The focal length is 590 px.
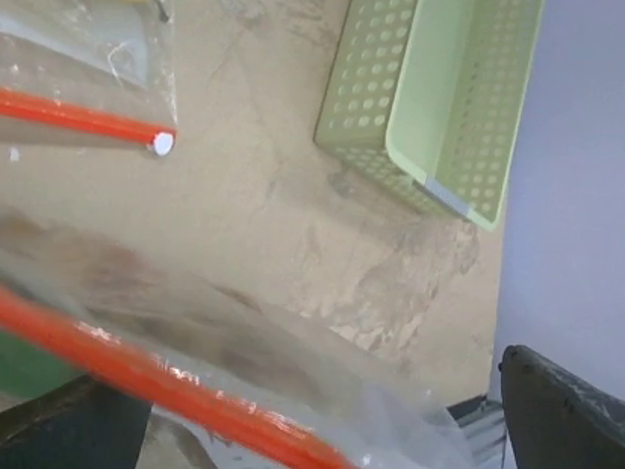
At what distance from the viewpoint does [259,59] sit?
1.469ft

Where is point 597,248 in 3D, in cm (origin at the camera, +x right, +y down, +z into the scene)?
(37.3, 1.8, 74.3)

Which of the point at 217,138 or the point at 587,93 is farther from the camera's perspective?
the point at 587,93

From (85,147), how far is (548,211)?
0.628m

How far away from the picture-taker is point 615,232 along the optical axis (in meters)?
0.729

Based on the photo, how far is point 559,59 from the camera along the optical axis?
78.9cm

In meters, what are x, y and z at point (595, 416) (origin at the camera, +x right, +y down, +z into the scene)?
(0.046, 0.030, 0.091)

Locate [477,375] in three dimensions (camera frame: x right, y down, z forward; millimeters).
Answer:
(219, 187, 758)

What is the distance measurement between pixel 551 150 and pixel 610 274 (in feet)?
0.612

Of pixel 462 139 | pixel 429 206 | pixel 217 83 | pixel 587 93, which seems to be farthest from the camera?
pixel 587 93

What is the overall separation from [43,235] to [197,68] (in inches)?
5.95

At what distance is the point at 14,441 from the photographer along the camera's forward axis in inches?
3.52

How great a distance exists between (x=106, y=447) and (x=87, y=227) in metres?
0.259

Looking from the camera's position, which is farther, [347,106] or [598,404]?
[347,106]

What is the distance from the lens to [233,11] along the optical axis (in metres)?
0.427

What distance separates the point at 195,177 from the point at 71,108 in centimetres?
9.8

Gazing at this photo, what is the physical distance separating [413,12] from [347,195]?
16.5 centimetres

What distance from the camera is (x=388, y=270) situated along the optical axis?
23.18 inches

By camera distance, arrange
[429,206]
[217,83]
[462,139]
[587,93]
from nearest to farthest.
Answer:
[217,83], [429,206], [462,139], [587,93]

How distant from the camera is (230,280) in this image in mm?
442

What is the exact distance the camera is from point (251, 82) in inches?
17.44

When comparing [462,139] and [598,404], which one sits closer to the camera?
[598,404]

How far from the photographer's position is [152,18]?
1.239ft
